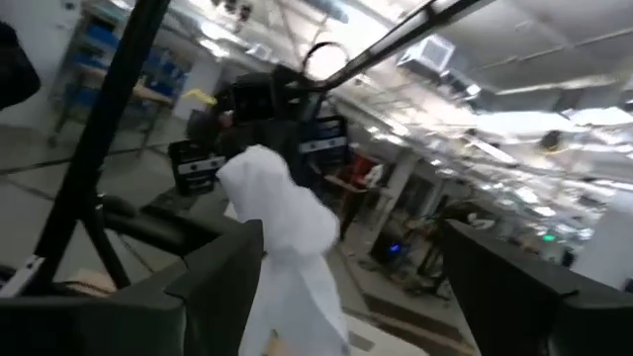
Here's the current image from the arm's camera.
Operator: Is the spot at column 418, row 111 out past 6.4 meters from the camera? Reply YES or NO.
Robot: NO.
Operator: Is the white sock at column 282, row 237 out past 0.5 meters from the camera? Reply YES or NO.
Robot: NO.
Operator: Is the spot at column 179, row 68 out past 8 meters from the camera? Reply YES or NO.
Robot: NO.
